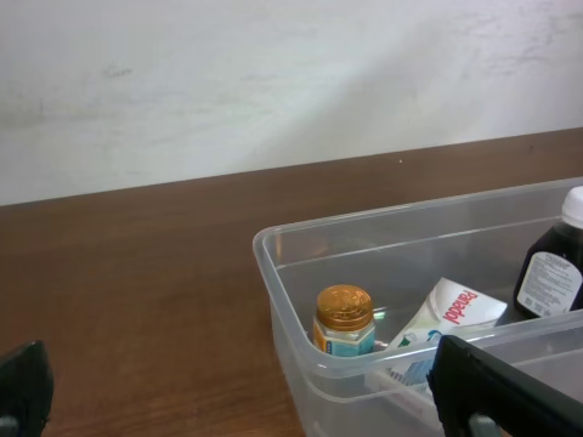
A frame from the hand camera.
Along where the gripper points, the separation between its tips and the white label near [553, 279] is 6.9 in.
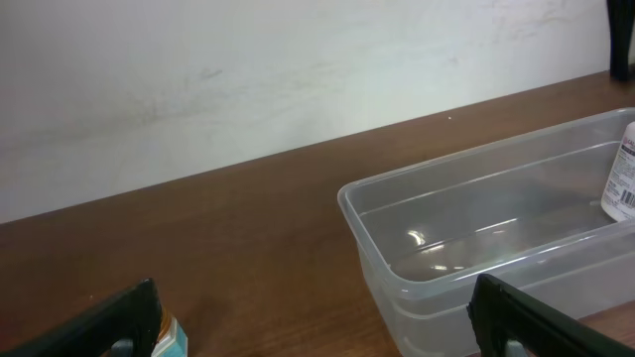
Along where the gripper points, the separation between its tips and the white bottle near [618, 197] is 8.2 in.
